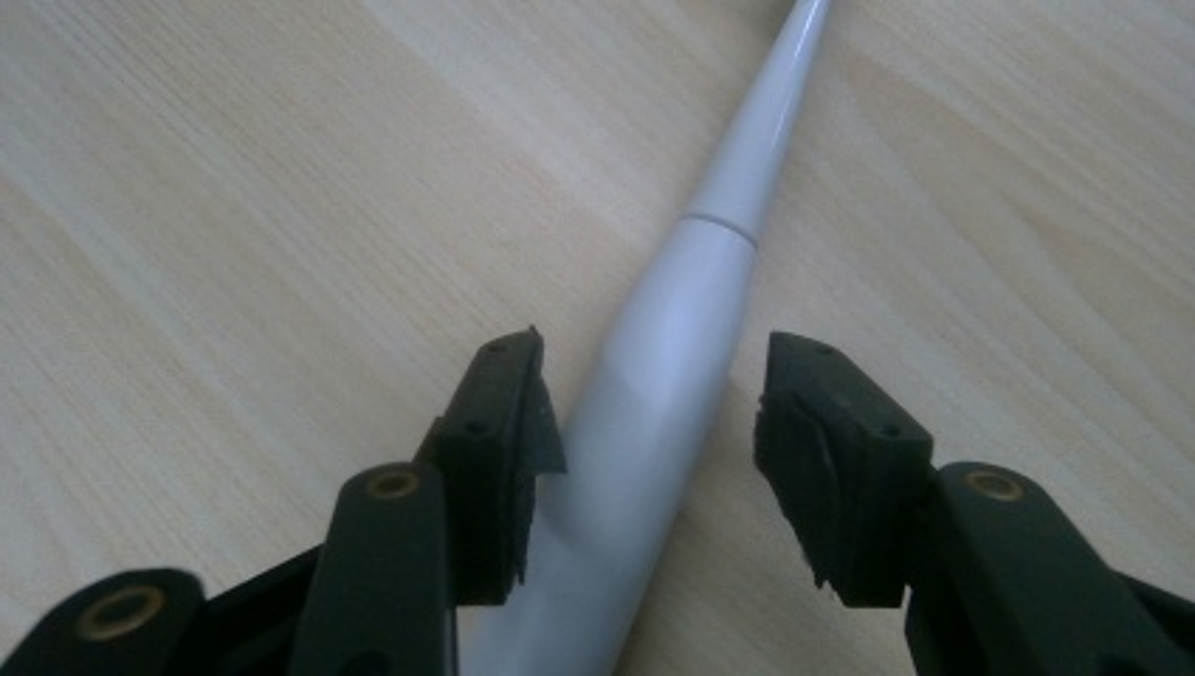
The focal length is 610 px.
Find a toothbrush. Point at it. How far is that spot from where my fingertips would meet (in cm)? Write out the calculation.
Where the fingertips would meet: pixel (644, 384), depth ≈ 11.2 cm
Toothbrush: pixel (553, 635), depth ≈ 9.4 cm
Ahead = object depth - fingertip depth = 9.4 - 11.2 = -1.8 cm
Right of the fingertips ≈ -1.5 cm
Down from the fingertips ≈ 3.8 cm
Distance = √(ahead² + right² + down²) = √((-1.8)² + (-1.5)² + 3.8²) = 4.5 cm
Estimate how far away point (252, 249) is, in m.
0.134
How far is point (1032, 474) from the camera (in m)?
0.126
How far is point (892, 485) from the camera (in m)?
0.070
